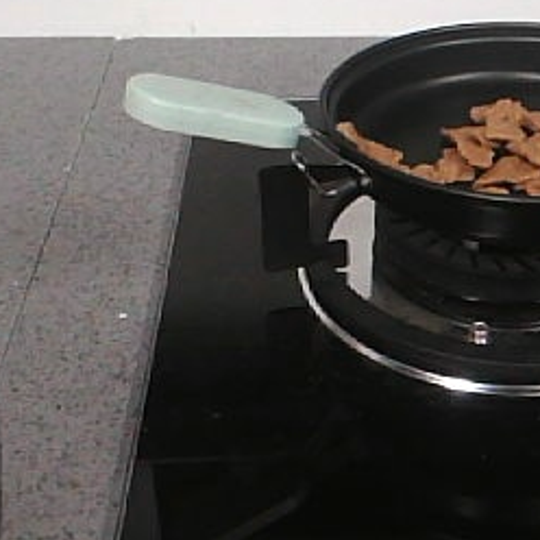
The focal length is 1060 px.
What's the end-to-end length of the pale green handle at x=179, y=105? [centimeters]
Answer:
6.5 cm
how far away is the pale green handle at x=179, y=105 from the camera in this shot
[centimeters]
Answer:
35.9 cm
